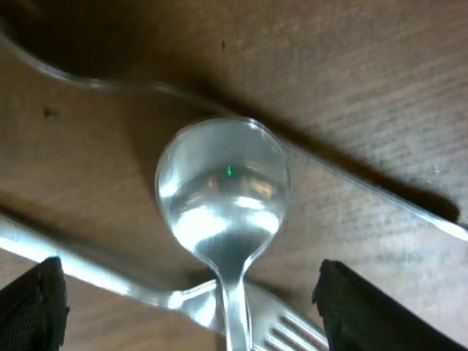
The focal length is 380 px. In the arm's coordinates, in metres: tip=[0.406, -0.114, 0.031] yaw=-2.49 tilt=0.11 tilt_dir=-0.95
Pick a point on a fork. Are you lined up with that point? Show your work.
Fork: pixel (288, 329)
Spot straight below the gripper: (189, 203)
Gap right in the picture ≈ 0.038 m
Gap up in the picture ≈ -0.056 m
Picture right, in the arm's axes = (cos(yaw), sin(yaw)) = (cos(-2.49), sin(-2.49)) = (-0.795, -0.606)
Picture up, in the arm's axes = (-sin(yaw), cos(yaw)) = (0.606, -0.795)
Move = gap right · picture right + gap up · picture up = 0.038 · (-0.795, -0.606) + (-0.056) · (0.606, -0.795) = (-0.064, 0.021) m
Goal = tip + move = (0.406, -0.114) + (-0.064, 0.021) = (0.342, -0.093) m
Distance to move = √((-0.064)² + 0.021²) = 0.067 m
Lined up (within 0.02 m)? 0.067 ≥ 0.02, so no
